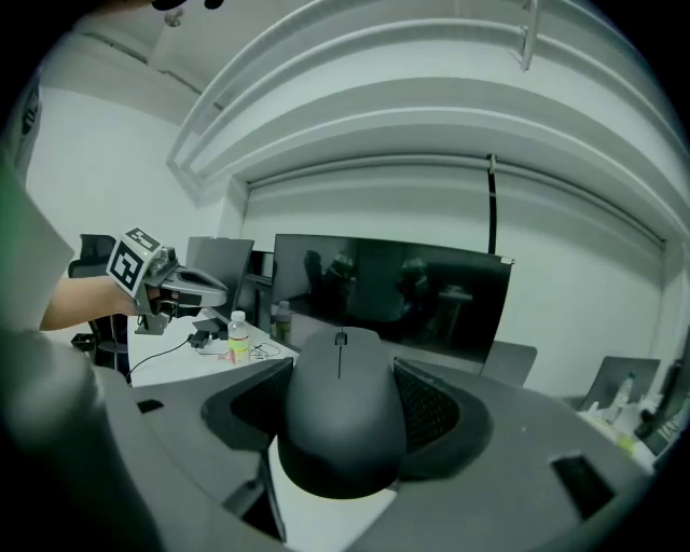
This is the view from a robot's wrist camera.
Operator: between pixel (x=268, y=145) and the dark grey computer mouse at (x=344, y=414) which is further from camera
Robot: Pixel (x=268, y=145).
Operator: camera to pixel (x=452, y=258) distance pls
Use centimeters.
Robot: Around 29.0 cm.
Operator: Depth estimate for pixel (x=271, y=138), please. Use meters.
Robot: Around 0.851 m.
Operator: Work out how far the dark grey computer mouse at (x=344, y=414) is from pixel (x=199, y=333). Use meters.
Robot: Around 0.699 m.
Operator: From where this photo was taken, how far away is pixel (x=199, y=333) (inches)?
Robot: Around 18.6 in.
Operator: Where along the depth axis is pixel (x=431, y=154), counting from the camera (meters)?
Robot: Around 0.616 m.
